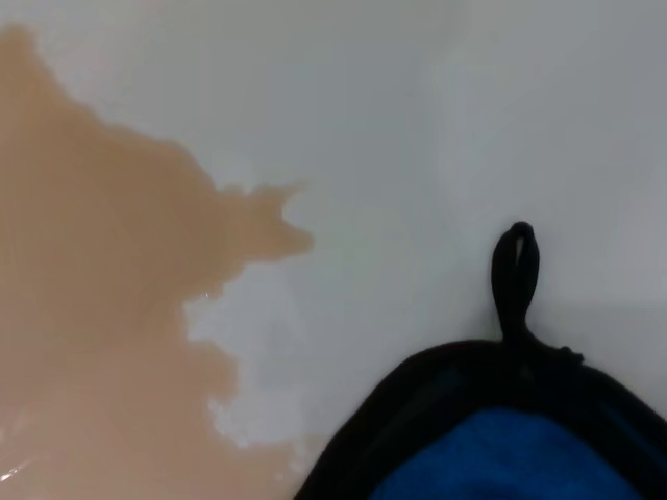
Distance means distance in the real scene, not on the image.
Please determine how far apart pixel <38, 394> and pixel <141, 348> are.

30mm

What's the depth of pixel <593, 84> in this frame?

224mm

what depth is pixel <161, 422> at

181mm

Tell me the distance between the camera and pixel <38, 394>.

179mm

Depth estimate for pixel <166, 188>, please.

198mm

